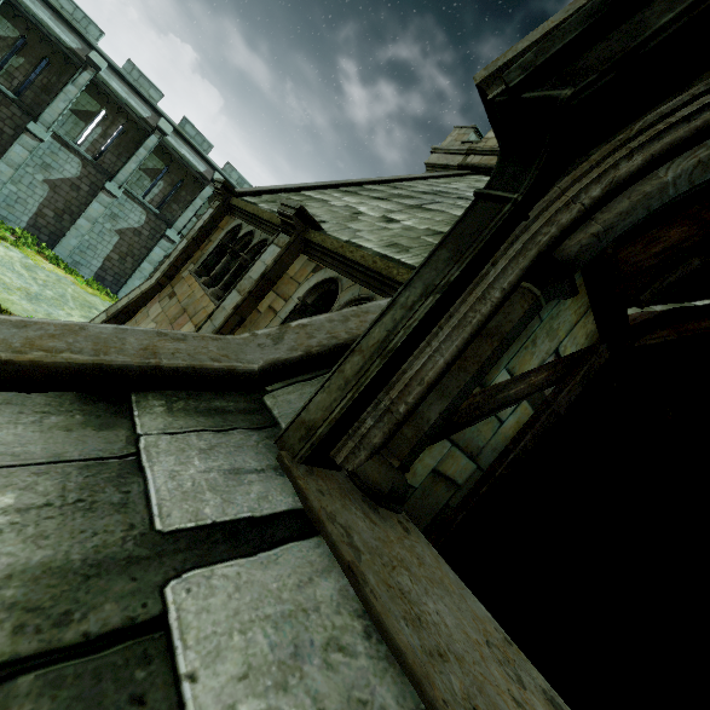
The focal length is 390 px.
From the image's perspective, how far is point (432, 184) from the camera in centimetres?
1251

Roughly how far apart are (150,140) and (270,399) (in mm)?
25221

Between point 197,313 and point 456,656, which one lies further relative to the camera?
point 197,313

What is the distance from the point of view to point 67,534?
137cm

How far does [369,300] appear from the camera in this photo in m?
5.46

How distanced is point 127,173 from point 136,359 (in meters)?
25.0

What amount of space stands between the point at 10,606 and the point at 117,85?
26.8 metres

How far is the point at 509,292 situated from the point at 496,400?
1.11m

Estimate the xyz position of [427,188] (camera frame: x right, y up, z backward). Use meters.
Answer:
(2.20, 5.05, -11.80)

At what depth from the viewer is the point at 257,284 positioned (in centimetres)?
692

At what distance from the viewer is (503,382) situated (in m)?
2.89

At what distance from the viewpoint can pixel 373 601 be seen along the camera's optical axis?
1413 millimetres

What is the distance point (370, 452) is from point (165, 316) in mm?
8914

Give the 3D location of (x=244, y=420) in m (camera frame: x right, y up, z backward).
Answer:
(-0.67, -0.40, -2.36)

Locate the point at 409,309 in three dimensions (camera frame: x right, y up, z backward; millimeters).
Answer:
(300, 252, -2134)

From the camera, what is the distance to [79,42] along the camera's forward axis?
753 inches

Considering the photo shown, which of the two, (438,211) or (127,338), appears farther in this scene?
(438,211)

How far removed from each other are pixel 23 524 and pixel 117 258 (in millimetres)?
26382

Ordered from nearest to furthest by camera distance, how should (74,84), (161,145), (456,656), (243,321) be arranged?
1. (456,656)
2. (243,321)
3. (74,84)
4. (161,145)

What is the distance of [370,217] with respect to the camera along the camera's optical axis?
8.05 m

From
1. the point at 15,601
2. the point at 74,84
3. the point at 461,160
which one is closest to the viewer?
the point at 15,601

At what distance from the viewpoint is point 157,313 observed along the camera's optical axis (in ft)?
32.3

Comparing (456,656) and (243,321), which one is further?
(243,321)
